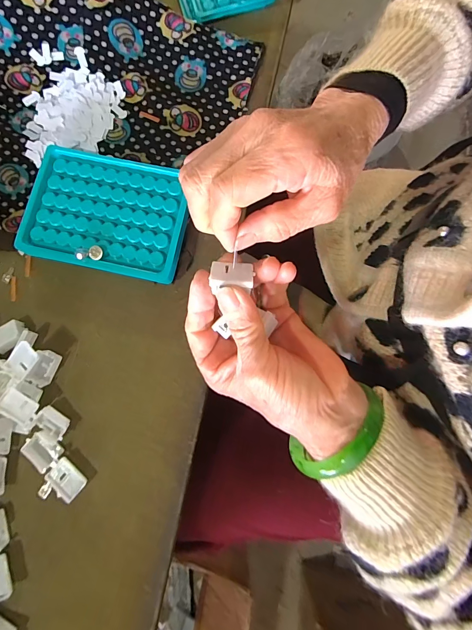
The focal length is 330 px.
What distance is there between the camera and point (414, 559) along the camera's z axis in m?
0.236

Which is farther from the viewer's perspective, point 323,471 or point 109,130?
point 109,130

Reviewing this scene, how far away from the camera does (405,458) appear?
0.241 meters

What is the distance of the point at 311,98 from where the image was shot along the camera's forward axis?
843 mm

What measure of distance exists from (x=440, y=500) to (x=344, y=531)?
2.73 inches

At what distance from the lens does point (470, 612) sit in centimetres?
24.0

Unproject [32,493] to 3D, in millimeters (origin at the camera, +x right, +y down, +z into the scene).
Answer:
(-161, 133, 278)

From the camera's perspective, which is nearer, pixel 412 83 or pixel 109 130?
pixel 412 83

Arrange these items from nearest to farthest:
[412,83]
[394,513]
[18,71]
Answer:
[412,83], [394,513], [18,71]

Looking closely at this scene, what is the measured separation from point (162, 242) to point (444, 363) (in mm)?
216

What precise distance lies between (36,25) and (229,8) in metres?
0.186

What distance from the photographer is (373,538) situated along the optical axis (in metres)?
0.252

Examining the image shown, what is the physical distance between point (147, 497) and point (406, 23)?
1.301ft

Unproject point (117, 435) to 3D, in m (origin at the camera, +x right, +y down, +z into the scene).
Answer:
(-0.098, 0.091, 0.284)

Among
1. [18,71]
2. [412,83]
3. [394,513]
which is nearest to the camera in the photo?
[412,83]

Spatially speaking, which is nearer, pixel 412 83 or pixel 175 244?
pixel 412 83

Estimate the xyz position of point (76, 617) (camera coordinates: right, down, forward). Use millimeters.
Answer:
(-121, 216, 281)

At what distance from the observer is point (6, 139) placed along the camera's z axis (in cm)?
27.8

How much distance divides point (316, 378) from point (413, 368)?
12.7 centimetres

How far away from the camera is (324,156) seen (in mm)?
161

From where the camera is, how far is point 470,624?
0.241 metres

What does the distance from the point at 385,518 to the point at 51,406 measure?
0.252 metres

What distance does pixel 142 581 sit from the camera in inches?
11.11
